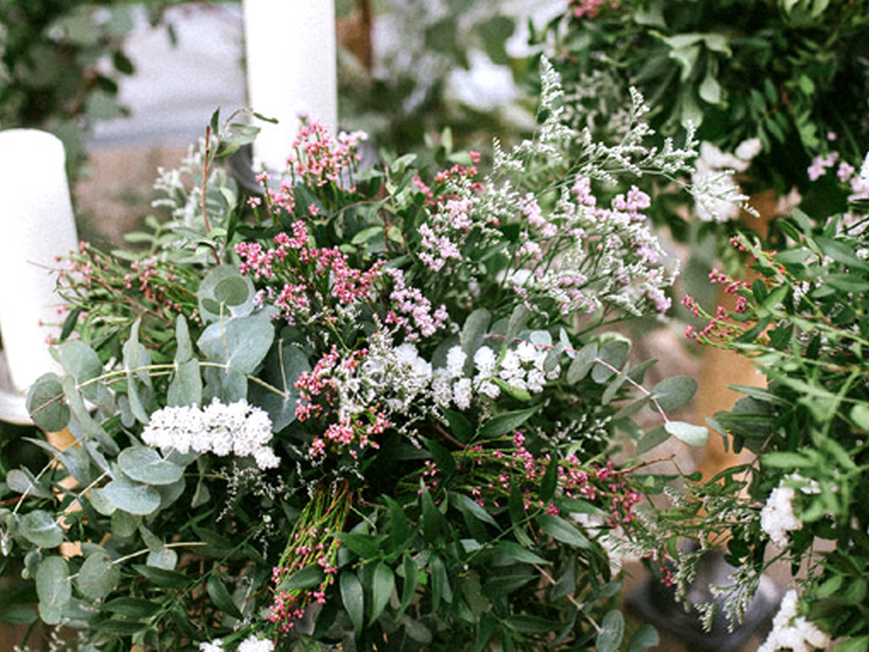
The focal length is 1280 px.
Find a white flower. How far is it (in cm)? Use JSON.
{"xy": [214, 430], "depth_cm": 71.6}
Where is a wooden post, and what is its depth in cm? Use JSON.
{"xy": [729, 362], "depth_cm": 113.0}
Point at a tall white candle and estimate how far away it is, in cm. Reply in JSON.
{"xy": [287, 24], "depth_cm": 90.9}
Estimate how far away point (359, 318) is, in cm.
79.5
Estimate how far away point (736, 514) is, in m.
0.764
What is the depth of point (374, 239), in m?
0.796
